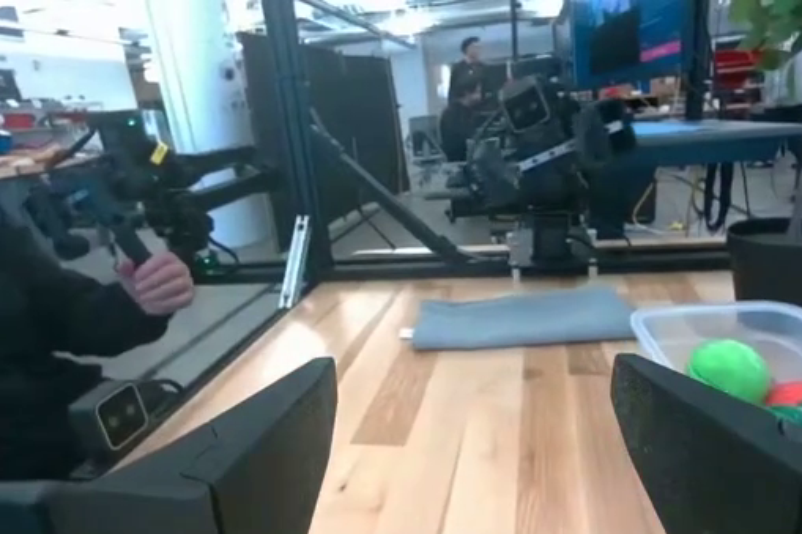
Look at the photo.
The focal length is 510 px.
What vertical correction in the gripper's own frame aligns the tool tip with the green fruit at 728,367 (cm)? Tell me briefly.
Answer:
Move the gripper 10.6 cm down.
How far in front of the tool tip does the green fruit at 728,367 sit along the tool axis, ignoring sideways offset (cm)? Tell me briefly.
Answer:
That'd be 18.9 cm.
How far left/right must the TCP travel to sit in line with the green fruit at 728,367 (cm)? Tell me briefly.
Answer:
I'd say 18.0 cm right.
